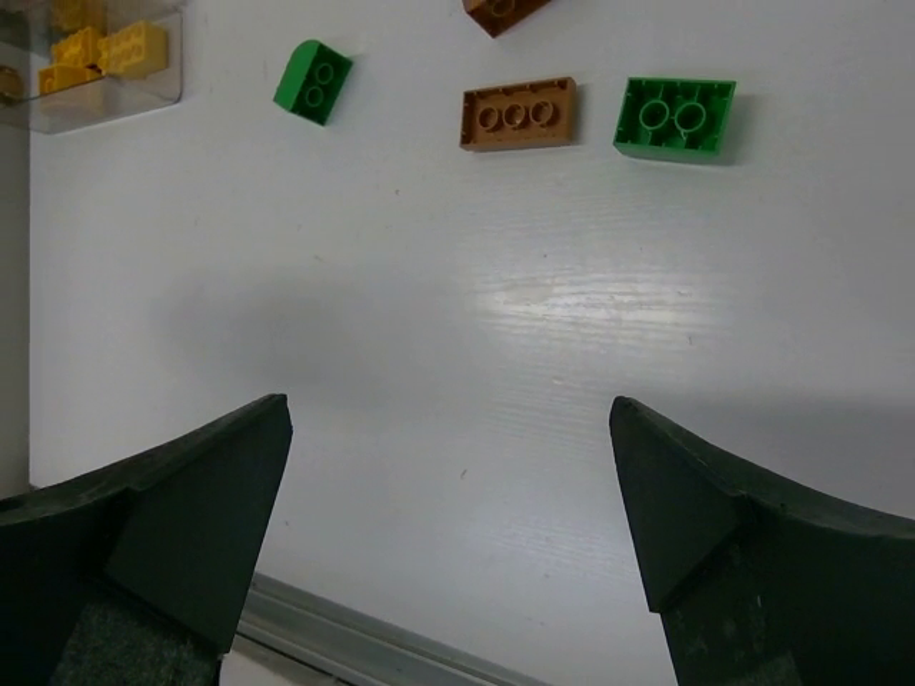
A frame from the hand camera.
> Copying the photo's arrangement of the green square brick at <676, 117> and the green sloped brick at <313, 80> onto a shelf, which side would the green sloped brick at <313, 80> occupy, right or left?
left
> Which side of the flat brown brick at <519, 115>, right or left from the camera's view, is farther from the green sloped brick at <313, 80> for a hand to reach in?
right
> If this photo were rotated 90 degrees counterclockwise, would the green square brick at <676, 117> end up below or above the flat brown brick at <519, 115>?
above
